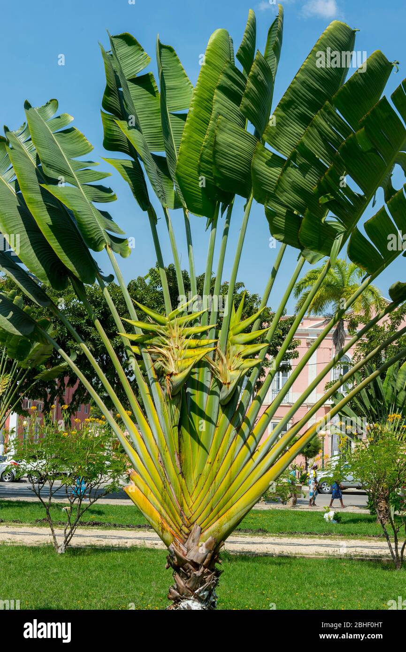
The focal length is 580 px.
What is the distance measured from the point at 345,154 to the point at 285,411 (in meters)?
37.2

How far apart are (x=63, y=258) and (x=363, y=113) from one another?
3.03 meters

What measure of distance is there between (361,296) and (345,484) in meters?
11.0

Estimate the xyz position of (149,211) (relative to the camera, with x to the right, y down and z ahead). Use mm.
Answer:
(-531, -1125, 5719)

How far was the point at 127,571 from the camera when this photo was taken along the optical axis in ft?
31.5

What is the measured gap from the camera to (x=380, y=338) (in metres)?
20.8

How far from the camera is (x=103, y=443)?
12188 mm

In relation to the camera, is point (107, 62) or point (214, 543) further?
point (107, 62)

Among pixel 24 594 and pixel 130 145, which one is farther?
pixel 24 594

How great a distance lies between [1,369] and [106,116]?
923 cm

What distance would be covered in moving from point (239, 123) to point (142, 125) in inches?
48.0

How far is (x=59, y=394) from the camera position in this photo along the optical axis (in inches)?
874

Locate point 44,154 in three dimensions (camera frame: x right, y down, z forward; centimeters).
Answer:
(-159, -172, 582)

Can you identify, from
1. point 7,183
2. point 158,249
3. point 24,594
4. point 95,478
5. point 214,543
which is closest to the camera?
point 214,543

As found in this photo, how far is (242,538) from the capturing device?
14945 millimetres

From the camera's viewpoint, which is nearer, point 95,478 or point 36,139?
point 36,139

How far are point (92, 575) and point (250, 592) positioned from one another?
2593mm

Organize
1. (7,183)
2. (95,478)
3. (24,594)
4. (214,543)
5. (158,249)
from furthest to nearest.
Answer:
(95,478) → (24,594) → (7,183) → (158,249) → (214,543)

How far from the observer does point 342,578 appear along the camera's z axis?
9703 mm

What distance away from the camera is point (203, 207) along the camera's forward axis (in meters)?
5.46

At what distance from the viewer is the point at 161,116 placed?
574 centimetres

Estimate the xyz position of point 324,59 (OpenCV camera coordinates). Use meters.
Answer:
(0.95, -2.08, 4.54)
